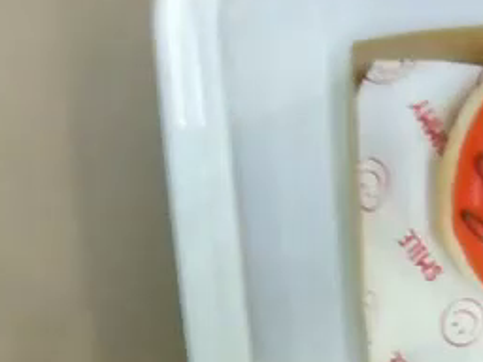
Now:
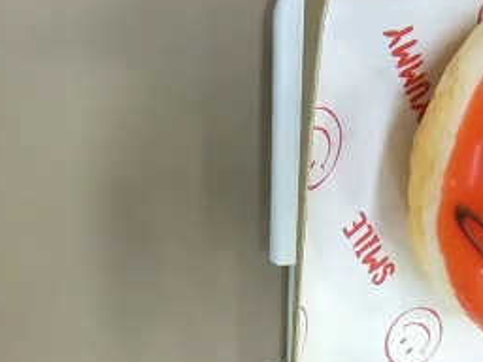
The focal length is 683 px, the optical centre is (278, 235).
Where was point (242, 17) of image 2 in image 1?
[121, 29]
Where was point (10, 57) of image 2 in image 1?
out of view
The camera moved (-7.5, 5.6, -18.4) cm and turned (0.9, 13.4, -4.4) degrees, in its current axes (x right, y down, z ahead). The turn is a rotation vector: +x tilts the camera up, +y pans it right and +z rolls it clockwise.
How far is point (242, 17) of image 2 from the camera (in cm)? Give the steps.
In image 1: (121, 29)
Lens distortion: too large to triangulate
Depth by eye ~ 38.4 cm
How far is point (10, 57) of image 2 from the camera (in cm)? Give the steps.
In image 1: out of view, so can't triangulate
Depth by eye ~ 34.2 cm
